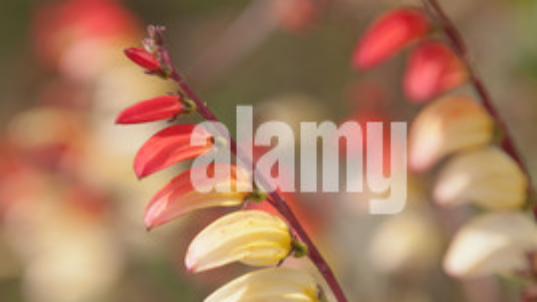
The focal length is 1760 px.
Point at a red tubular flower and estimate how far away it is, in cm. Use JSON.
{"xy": [199, 193], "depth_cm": 29.8}
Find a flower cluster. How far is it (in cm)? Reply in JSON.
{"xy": [233, 247], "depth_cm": 29.9}
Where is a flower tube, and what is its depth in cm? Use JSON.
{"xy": [263, 301], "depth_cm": 30.3}
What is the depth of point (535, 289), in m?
0.313
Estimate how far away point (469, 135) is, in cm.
34.2
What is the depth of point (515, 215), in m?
0.343
